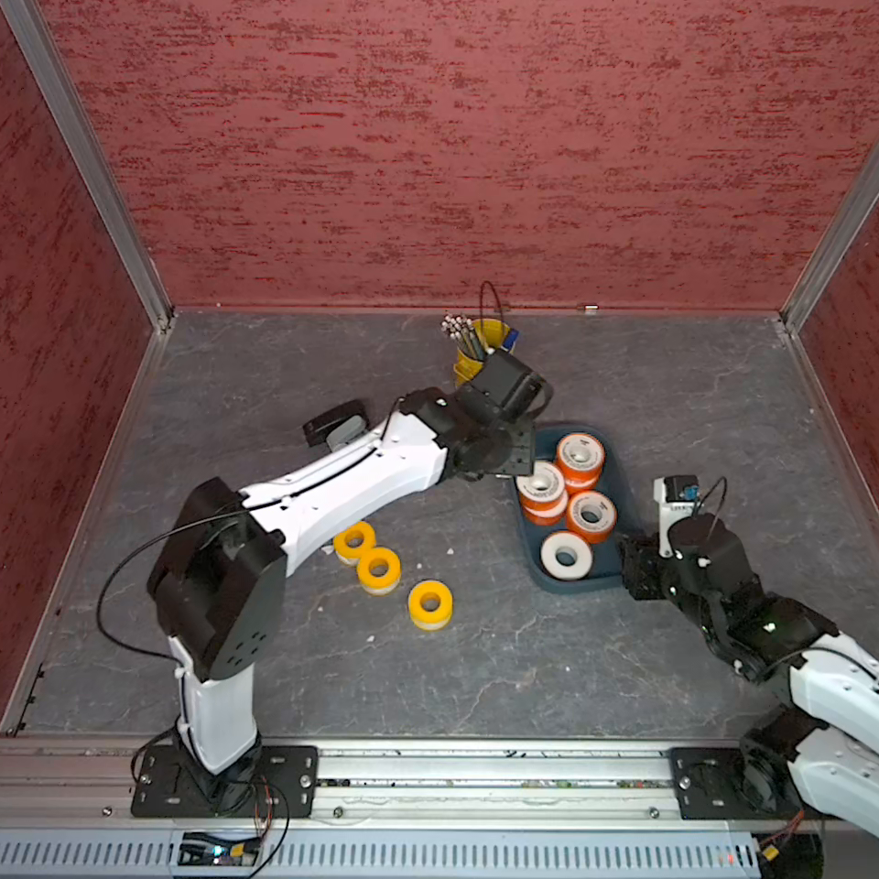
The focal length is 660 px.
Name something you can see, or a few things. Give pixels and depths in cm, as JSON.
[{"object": "aluminium front rail", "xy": [591, 778], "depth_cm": 76.8}]
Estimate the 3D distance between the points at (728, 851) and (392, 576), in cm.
48.6
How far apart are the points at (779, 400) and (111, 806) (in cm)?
110.2
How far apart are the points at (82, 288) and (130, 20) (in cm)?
39.3
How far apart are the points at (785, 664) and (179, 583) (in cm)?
50.6
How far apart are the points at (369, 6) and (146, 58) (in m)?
0.32
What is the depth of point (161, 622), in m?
0.52
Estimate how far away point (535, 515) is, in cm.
94.6
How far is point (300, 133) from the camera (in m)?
0.98
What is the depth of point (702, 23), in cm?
86.5
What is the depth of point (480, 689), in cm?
82.4
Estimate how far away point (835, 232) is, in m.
1.10
